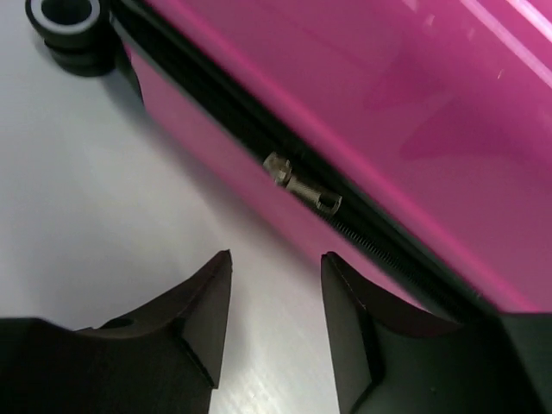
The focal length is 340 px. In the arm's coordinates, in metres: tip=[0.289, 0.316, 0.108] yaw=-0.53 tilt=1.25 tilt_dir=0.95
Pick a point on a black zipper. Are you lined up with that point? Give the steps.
Black zipper: at (207, 112)
Where the gripper would land if lowered straight down: (234, 296)
Offset right in the picture ≈ -0.034 m
Offset up in the picture ≈ 0.084 m
Picture right, in the arm's axes = (cos(yaw), sin(yaw)) = (cos(-0.53), sin(-0.53)) = (0.863, -0.506)
Picture up, in the arm's axes = (-sin(yaw), cos(yaw)) = (0.506, 0.863)
Move = offset right × picture right + offset up × picture up = -0.034 × (0.863, -0.506) + 0.084 × (0.506, 0.863) = (0.013, 0.090) m
Goal = tip + move = (0.289, 0.316) + (0.013, 0.090) = (0.302, 0.406) m
Distance to move = √(0.013² + 0.090²) = 0.091 m
Lined up (within 0.02 m)? 0.091 ≥ 0.02, so no
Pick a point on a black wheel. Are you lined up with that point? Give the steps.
Black wheel: at (73, 21)
Where the gripper would land if lowered straight down: (234, 296)
Offset right in the picture ≈ -0.136 m
Offset up in the picture ≈ 0.192 m
Picture right, in the arm's axes = (cos(yaw), sin(yaw)) = (cos(-0.53), sin(-0.53)) = (0.863, -0.506)
Picture up, in the arm's axes = (-sin(yaw), cos(yaw)) = (0.506, 0.863)
Move = offset right × picture right + offset up × picture up = -0.136 × (0.863, -0.506) + 0.192 × (0.506, 0.863) = (-0.020, 0.235) m
Goal = tip + move = (0.289, 0.316) + (-0.020, 0.235) = (0.269, 0.551) m
Distance to move = √((-0.020)² + 0.235²) = 0.236 m
Lined up (within 0.02 m)? 0.236 ≥ 0.02, so no
